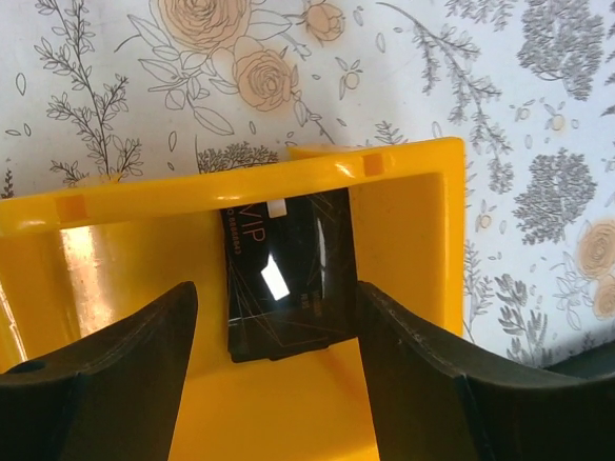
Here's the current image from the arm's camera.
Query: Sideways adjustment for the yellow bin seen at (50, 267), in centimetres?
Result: Left 9.8 centimetres
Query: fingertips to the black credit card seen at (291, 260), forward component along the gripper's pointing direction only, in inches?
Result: Around 1.7 inches
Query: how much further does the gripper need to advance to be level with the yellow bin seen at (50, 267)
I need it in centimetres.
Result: Around 2.4 centimetres
